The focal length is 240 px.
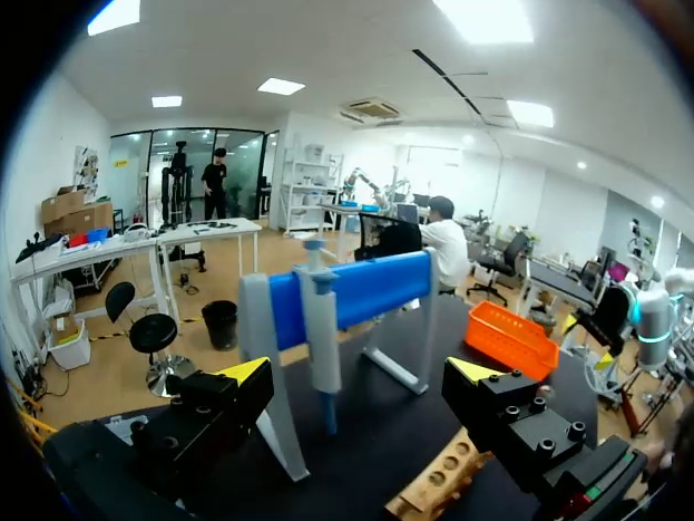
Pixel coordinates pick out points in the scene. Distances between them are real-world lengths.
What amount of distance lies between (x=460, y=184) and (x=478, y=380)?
5913 millimetres

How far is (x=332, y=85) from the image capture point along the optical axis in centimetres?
279.1

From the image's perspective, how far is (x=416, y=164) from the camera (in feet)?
19.34

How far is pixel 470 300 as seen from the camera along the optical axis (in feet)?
8.63

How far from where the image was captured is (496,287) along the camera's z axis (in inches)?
127.33

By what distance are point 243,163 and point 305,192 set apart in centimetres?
198.0

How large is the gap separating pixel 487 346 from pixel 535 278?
138.7 cm

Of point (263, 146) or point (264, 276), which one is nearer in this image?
point (264, 276)

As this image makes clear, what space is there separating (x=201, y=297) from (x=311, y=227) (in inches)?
123.80

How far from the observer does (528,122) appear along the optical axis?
217.8 cm

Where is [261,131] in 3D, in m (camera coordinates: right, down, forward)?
(-2.108, -3.177, 4.899)

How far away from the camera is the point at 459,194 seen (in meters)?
5.06

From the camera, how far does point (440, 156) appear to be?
529.3cm

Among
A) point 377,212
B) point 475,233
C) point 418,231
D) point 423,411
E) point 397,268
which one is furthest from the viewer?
point 377,212

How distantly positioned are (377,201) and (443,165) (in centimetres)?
353.8

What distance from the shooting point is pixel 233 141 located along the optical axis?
463.3 cm

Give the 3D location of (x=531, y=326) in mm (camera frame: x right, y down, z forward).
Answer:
(538, 184, 516)

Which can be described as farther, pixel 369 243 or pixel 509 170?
pixel 509 170

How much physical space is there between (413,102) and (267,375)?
3993 mm

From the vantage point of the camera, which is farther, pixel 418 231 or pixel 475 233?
pixel 475 233

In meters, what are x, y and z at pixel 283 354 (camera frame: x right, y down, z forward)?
(-0.445, 0.641, 1.507)

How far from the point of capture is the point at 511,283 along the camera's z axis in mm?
3304

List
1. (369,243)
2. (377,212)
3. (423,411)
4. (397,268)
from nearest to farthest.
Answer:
(397,268)
(423,411)
(369,243)
(377,212)
